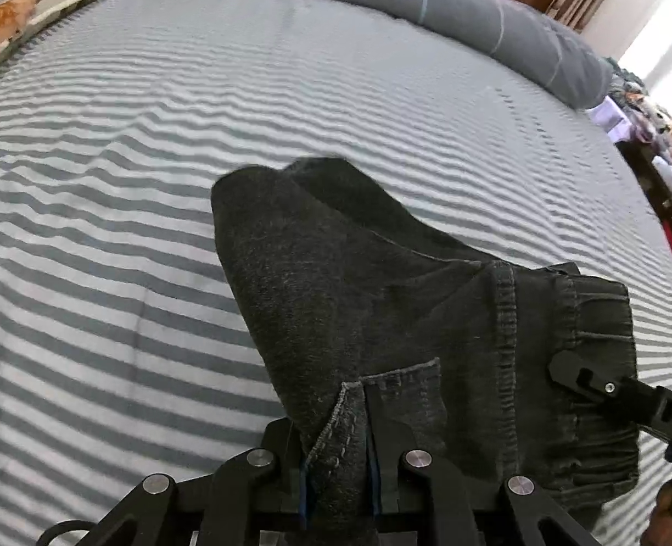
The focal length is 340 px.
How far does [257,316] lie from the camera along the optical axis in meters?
0.104

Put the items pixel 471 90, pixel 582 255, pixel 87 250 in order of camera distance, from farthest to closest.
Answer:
pixel 471 90 → pixel 582 255 → pixel 87 250

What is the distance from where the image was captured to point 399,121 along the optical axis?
32.7cm

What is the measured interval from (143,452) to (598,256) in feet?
1.626

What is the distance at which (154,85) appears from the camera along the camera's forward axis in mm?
263

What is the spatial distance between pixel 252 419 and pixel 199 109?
255mm

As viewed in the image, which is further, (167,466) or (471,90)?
(471,90)

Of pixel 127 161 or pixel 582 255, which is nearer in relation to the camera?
pixel 127 161

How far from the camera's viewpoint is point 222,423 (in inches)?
5.87

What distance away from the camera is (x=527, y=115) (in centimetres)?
50.6

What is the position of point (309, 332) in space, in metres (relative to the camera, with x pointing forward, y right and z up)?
(0.102, -0.008, -0.018)

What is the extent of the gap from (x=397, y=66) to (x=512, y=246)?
0.312m

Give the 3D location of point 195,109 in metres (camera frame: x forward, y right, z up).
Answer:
(0.256, -0.123, 0.147)

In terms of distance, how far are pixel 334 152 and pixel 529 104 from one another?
1.809 ft

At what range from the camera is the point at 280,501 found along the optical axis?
0.198ft

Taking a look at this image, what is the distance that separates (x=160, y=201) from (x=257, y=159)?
0.262ft

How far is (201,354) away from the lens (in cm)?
16.4

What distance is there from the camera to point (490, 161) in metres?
0.346

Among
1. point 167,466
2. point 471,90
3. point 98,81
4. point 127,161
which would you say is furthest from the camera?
point 471,90

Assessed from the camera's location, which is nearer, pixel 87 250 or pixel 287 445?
pixel 287 445

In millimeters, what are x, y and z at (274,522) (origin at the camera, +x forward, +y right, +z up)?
(57, -13, -53)

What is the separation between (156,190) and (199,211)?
0.039m

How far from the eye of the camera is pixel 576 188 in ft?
1.368
